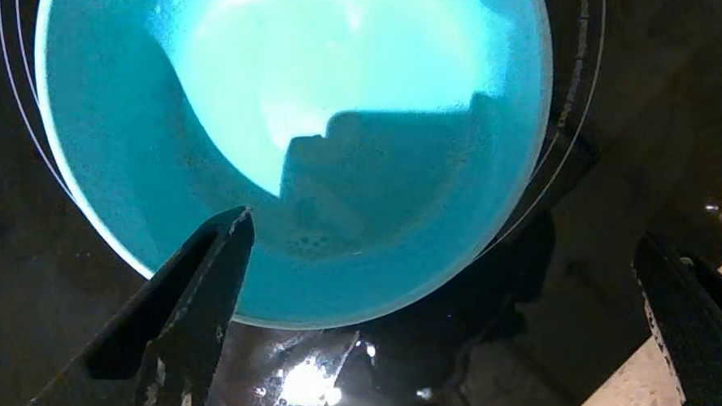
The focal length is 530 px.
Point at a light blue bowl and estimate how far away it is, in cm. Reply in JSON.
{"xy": [313, 89], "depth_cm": 16.0}
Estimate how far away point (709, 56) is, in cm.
17.1
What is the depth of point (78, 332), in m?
0.177
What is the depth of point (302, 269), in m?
0.153
